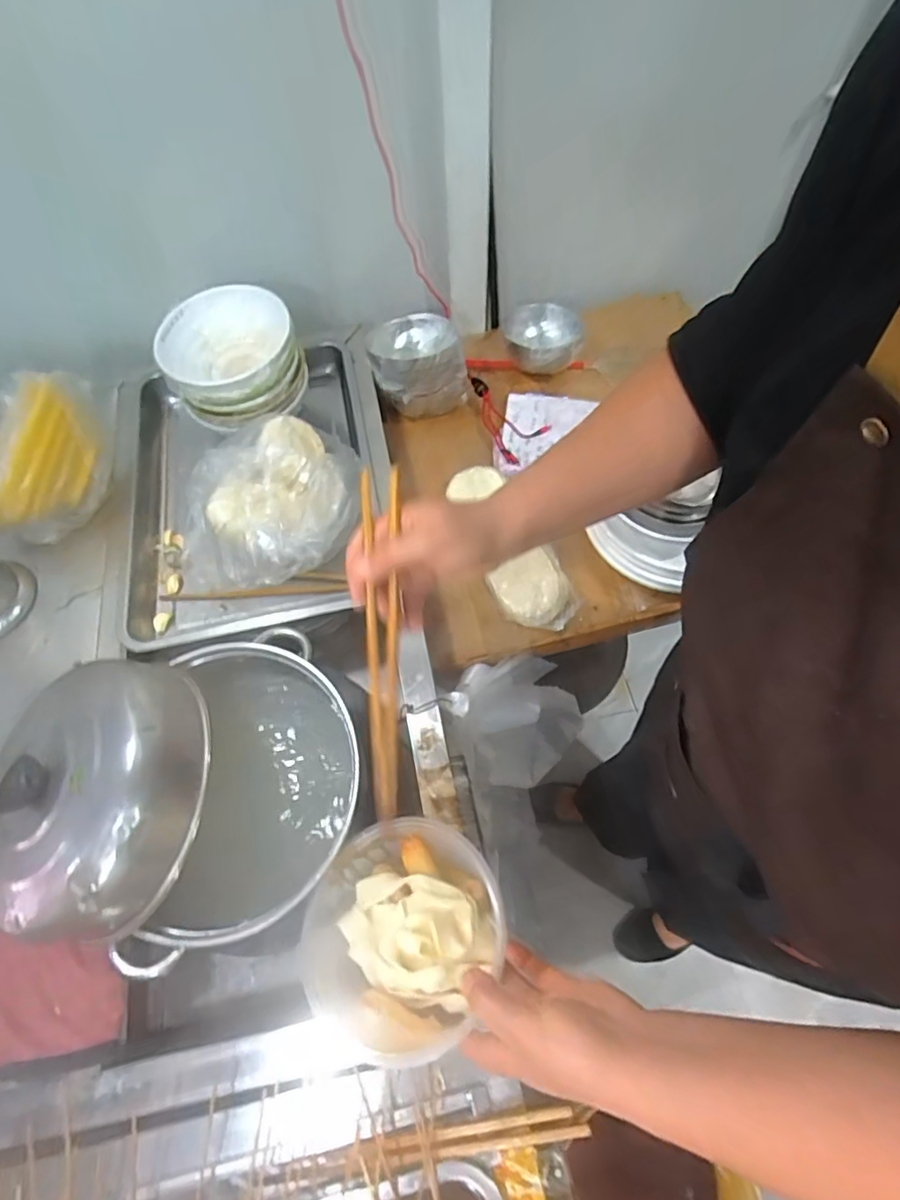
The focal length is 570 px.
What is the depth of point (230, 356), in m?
0.762
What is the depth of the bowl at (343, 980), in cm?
47.4
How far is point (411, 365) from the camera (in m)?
0.835
